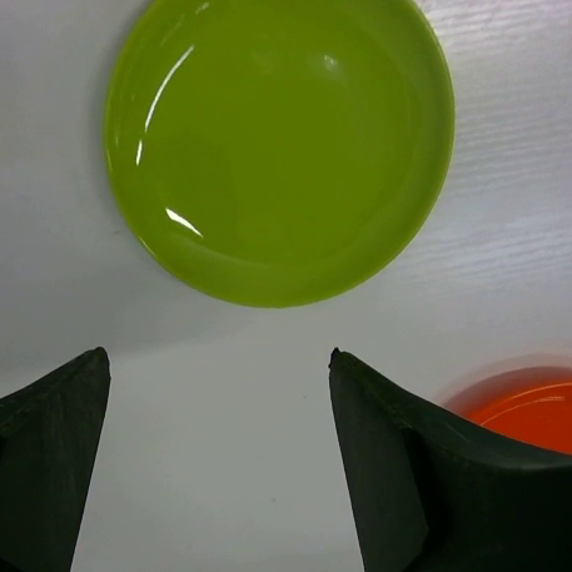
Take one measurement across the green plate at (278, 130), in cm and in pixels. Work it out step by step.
Real size: about 15.2 cm
Opposite edges: (107, 153), (449, 153)
Size in the image = 449 - 107 = 342 px
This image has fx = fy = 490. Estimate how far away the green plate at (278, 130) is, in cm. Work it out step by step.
Distance from the camera = focal length * real size / size in the image = 490 * 15.2 / 342 = 21.8 cm
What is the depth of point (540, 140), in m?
0.228
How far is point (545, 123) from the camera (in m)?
0.225
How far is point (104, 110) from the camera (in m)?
0.206
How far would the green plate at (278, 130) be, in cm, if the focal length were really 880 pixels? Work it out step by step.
Distance from the camera = focal length * real size / size in the image = 880 * 15.2 / 342 = 39.1 cm
